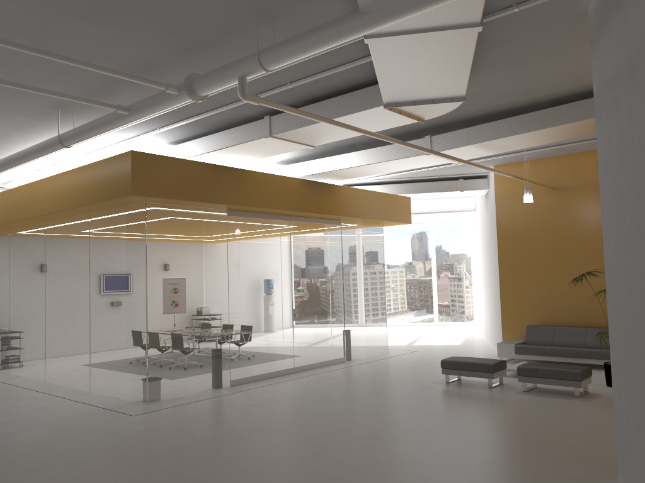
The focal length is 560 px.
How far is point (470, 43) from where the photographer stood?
206 inches

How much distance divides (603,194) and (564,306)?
25.3 ft

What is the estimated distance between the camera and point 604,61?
5.05 meters

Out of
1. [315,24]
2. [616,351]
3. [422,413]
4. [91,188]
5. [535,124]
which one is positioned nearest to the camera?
[616,351]

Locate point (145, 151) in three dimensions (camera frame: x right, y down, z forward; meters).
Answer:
(-3.34, -1.70, 10.51)

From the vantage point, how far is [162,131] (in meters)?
9.27

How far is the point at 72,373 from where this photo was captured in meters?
10.6

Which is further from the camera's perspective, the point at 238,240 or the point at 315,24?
the point at 238,240

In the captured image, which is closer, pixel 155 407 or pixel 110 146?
pixel 155 407

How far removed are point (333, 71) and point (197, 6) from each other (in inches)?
82.2

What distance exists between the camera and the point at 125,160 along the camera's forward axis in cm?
860

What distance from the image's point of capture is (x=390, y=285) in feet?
71.1

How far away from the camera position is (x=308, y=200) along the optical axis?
11.5 metres

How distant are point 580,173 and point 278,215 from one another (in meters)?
6.58

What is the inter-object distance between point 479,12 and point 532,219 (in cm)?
894

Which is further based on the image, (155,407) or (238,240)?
(238,240)

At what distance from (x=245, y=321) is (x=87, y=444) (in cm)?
419

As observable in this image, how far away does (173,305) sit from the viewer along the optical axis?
373 inches

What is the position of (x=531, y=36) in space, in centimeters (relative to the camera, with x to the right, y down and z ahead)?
(227, -223, 606)

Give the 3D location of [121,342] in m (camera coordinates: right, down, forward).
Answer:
(-3.42, 1.72, 9.51)

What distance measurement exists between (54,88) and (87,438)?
452 centimetres

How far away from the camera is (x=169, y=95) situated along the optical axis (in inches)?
246

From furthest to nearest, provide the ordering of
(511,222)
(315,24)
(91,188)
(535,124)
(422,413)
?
1. (511,222)
2. (91,188)
3. (535,124)
4. (422,413)
5. (315,24)
